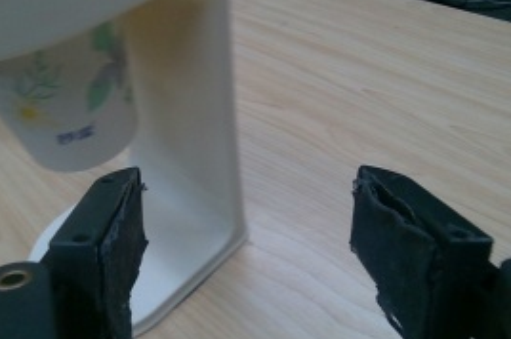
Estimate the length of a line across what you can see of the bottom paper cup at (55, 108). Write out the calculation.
Real size ≈ 5.2 cm
Opposite edges: (5, 125), (131, 85)
Size in the image = sqrt((131 - 5)^2 + (125 - 85)^2) = 132 px
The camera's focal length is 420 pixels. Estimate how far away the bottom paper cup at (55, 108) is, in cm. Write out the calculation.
Distance from the camera = focal length * real size / size in the image = 420 * 5.2 / 132 = 16.5 cm
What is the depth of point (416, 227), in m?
0.08
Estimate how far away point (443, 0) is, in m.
1.65
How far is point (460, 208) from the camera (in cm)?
26.3
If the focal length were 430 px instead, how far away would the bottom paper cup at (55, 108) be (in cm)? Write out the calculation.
Distance from the camera = focal length * real size / size in the image = 430 * 5.2 / 132 = 16.9 cm
